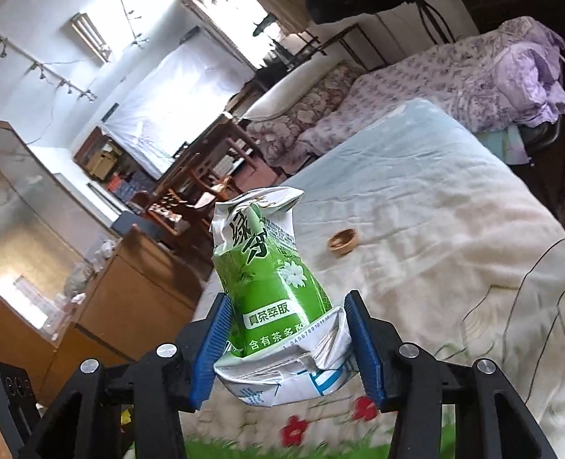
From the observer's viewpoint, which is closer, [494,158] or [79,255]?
[494,158]

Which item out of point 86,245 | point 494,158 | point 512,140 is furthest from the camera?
point 86,245

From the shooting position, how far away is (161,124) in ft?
10.183

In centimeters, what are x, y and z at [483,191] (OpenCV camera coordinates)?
(17.1, -3.2, 18.3)

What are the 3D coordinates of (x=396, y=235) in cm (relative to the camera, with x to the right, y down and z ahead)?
(10.6, 0.5, 23.6)

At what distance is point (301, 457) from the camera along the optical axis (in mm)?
147

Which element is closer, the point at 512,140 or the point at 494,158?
the point at 494,158

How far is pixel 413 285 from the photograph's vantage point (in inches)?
7.33

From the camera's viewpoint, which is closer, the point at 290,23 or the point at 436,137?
the point at 436,137

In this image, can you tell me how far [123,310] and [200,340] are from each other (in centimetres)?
96.0

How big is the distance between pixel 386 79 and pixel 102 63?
119.85 inches

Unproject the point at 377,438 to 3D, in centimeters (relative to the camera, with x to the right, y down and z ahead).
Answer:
(5.8, 13.1, 12.5)

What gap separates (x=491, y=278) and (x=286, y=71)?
10.751 ft

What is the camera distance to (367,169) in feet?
1.147

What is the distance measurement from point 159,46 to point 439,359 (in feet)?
13.940

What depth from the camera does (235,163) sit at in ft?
11.487

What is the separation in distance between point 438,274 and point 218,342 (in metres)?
0.160

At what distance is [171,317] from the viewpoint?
3.539 ft

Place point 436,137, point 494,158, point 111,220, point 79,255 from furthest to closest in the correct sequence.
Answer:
point 111,220 > point 79,255 > point 436,137 > point 494,158

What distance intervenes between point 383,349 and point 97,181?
4040 mm

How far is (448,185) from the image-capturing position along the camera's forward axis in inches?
8.68

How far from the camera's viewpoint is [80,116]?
8.646 ft

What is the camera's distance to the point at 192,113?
125.48 inches
